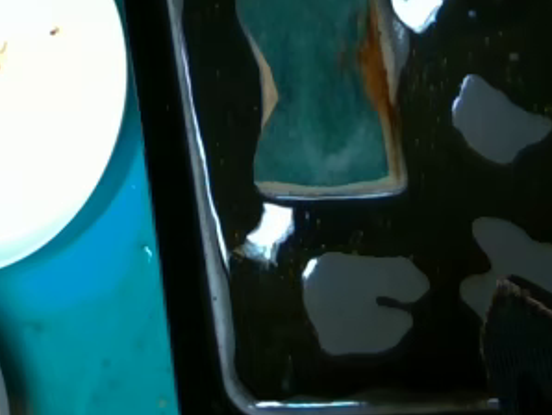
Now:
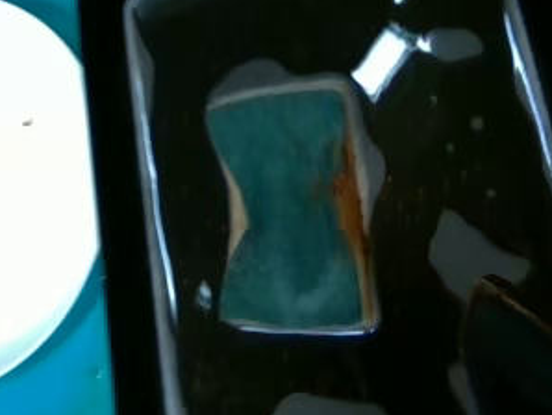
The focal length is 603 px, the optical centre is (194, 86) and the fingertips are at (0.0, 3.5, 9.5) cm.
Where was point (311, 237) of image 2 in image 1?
[339, 102]
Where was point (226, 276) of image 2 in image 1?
[259, 145]
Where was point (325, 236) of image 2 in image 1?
[351, 101]
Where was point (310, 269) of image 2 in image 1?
[338, 132]
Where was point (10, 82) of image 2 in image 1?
out of view
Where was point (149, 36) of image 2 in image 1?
out of view
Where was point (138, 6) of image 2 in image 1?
out of view
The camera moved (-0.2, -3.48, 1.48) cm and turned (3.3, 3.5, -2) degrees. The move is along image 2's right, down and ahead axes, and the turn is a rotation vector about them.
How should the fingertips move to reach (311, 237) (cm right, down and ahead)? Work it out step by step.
Same point in image 1: (339, 102)
Lens distortion: small
Corrected for the turn = (339, 102) rotated by (-3.3, -3.5, 2) degrees = (300, 141)
Shift in y = 141 - 237 = -96 px
Pixels from centre = 141 - 86 = 55 px
Depth = (focal length * move down - pixels from centre * move ahead) / shift = (603 * (-3.48) - 55 * 1.48) / (-96) = (-2098.44 - 81.4) / (-96) = -2179.84 / (-96) = 22.7 cm
Right of the camera = (x - centre x) * depth / focal length = (311 - 194) * 22.7 / 603 = 4.4 cm
Down from the camera = (y - centre y) * depth / focal length = (237 - 86) * 22.7 / 603 = 5.7 cm
Offset = (right, down, depth) - fingertips = (4.4, 5.7, 22.7) - (0.0, 3.5, 9.5) = (4.4, 2.2, 13.2) cm
Between the fingers? no
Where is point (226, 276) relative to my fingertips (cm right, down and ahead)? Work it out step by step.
Same point in image 1: (259, 145)
Lens distortion: small
Corrected for the turn = (259, 145) rotated by (-3.3, -3.5, 2) degrees = (220, 182)
Shift in y = 182 - 276 = -94 px
Pixels from centre = 182 - 86 = 96 px
Depth = (focal length * move down - pixels from centre * move ahead) / shift = (603 * (-3.48) - 96 * 1.48) / (-94) = (-2098.44 - 142.08) / (-94) = -2240.52 / (-94) = 23.8 cm
Right of the camera = (x - centre x) * depth / focal length = (226 - 194) * 23.8 / 603 = 1.3 cm
Down from the camera = (y - centre y) * depth / focal length = (276 - 86) * 23.8 / 603 = 7.5 cm
Offset = (right, down, depth) - fingertips = (1.3, 7.5, 23.8) - (0.0, 3.5, 9.5) = (1.3, 4.0, 14.3) cm
Between the fingers? no
